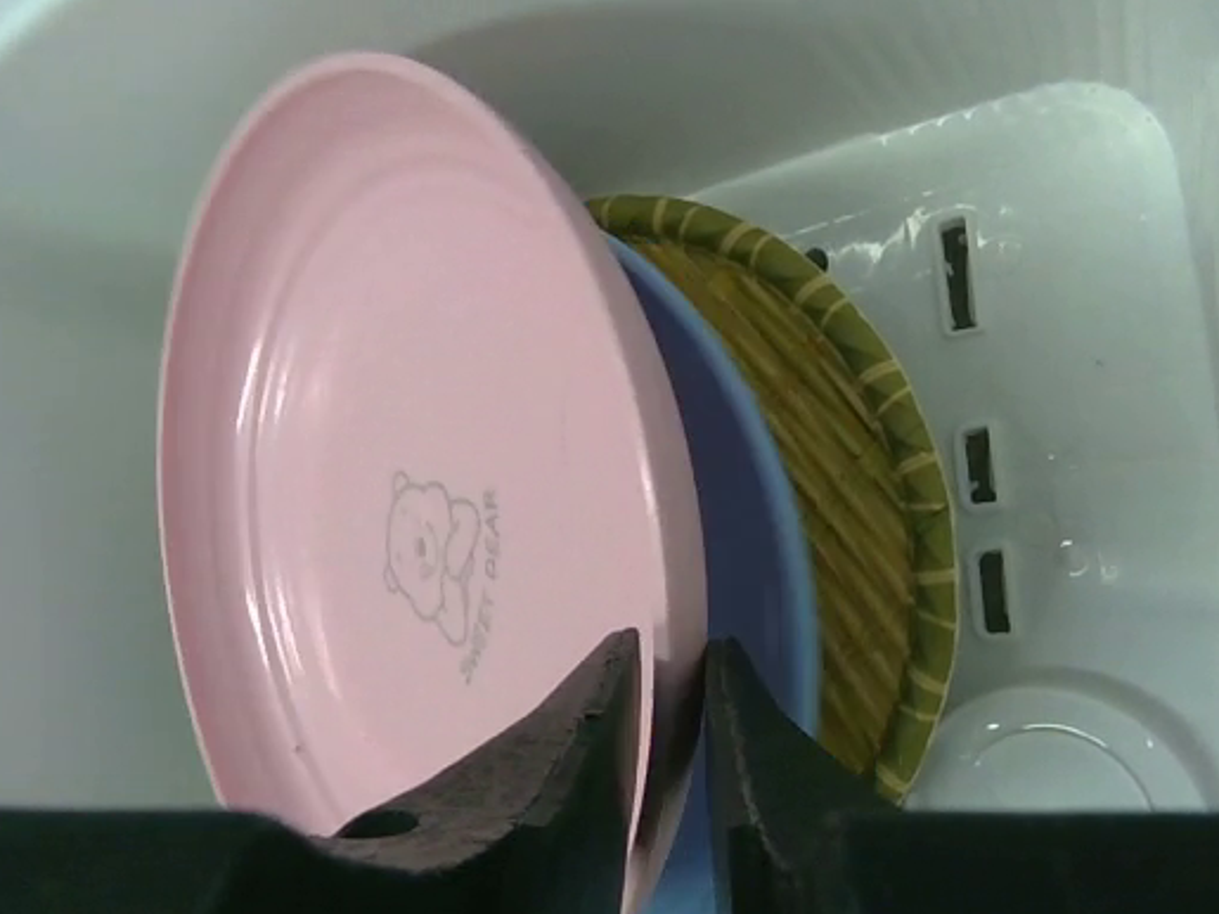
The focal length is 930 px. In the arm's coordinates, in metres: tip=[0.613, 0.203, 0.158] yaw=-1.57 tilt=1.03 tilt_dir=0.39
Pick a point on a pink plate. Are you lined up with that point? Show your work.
Pink plate: pixel (401, 429)
Spot straight below the gripper: (808, 641)
Offset right in the image ≈ -0.076 m
Offset up in the image ≈ 0.044 m
Image right, in the arm's axes = (cos(yaw), sin(yaw)) = (cos(-1.57), sin(-1.57)) = (0.001, -1.000)
Image up, in the arm's axes = (-sin(yaw), cos(yaw)) = (1.000, 0.001)
Move = offset right × image right + offset up × image up = -0.076 × (0.001, -1.000) + 0.044 × (1.000, 0.001) = (0.044, 0.076) m
New position = tip + move = (0.613, 0.203) + (0.044, 0.076) = (0.657, 0.279) m
Distance to move = √(0.044² + 0.076²) = 0.088 m
Lined up (within 0.02 m)? 0.088 ≥ 0.02, so no
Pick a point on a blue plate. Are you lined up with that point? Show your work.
Blue plate: pixel (744, 524)
Spot straight below the gripper: (808, 641)
Offset right in the image ≈ 0.003 m
Offset up in the image ≈ 0.022 m
Image right, in the arm's axes = (cos(yaw), sin(yaw)) = (cos(-1.57), sin(-1.57)) = (0.001, -1.000)
Image up, in the arm's axes = (-sin(yaw), cos(yaw)) = (1.000, 0.001)
Move = offset right × image right + offset up × image up = 0.003 × (0.001, -1.000) + 0.022 × (1.000, 0.001) = (0.022, -0.003) m
New position = tip + move = (0.613, 0.203) + (0.022, -0.003) = (0.635, 0.200) m
Distance to move = √(0.022² + (-0.003)²) = 0.022 m
Lined up (within 0.02 m)? 0.022 ≥ 0.02, so no
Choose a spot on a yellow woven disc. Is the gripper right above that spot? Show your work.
Yellow woven disc: pixel (862, 453)
Spot straight below the gripper: (808, 641)
Offset right in the image ≈ 0.010 m
Offset up in the image ≈ 0.038 m
Image right, in the arm's axes = (cos(yaw), sin(yaw)) = (cos(-1.57), sin(-1.57)) = (0.001, -1.000)
Image up, in the arm's axes = (-sin(yaw), cos(yaw)) = (1.000, 0.001)
Move = offset right × image right + offset up × image up = 0.010 × (0.001, -1.000) + 0.038 × (1.000, 0.001) = (0.038, -0.010) m
New position = tip + move = (0.613, 0.203) + (0.038, -0.010) = (0.651, 0.193) m
Distance to move = √(0.038² + (-0.010)²) = 0.039 m
Lined up (within 0.02 m)? 0.039 ≥ 0.02, so no
